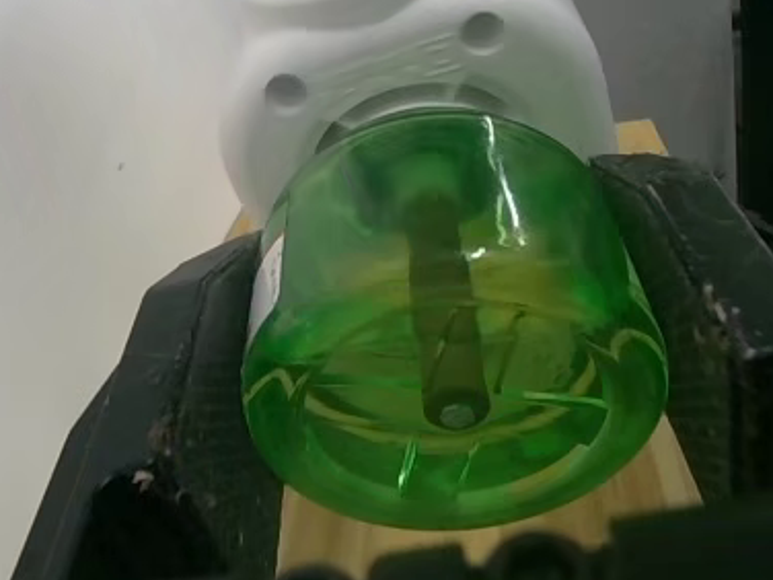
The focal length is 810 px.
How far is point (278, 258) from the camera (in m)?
0.087
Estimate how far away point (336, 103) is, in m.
0.109
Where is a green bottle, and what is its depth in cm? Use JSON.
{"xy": [484, 249], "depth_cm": 7.9}
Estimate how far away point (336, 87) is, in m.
0.109
